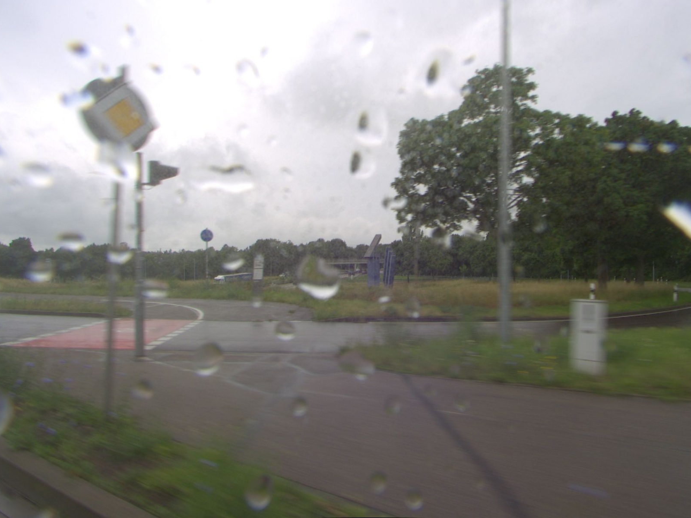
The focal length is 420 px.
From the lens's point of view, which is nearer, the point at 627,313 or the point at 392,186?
the point at 627,313

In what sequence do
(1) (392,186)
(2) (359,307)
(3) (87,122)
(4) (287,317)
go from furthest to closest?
(1) (392,186) → (2) (359,307) → (4) (287,317) → (3) (87,122)

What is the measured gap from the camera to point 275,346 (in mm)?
9290

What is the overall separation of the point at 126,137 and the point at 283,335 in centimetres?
778

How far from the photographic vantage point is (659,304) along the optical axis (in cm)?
2182

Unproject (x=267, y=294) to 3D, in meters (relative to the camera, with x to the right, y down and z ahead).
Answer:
(-3.68, 1.64, 20.56)

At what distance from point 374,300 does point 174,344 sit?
11.1 metres

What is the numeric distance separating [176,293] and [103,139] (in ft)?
63.5

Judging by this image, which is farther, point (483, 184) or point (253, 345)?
point (483, 184)

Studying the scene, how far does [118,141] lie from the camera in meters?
3.66

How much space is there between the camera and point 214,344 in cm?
942

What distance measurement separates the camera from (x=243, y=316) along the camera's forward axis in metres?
15.4

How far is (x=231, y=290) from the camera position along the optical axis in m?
21.2

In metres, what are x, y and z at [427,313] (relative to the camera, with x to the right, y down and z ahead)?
(3.02, 1.90, 15.28)

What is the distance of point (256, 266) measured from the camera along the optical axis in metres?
21.6

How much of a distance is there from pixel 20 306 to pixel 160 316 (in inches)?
243

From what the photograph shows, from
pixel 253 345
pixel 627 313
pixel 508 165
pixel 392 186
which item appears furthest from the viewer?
pixel 392 186

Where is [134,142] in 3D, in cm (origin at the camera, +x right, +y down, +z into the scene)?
(-179, -95, 373)

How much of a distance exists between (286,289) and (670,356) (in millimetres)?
19760

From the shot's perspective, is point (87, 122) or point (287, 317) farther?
point (287, 317)

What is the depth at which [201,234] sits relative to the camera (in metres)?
20.9

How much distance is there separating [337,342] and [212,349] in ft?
9.06

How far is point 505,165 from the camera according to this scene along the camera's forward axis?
23.8ft
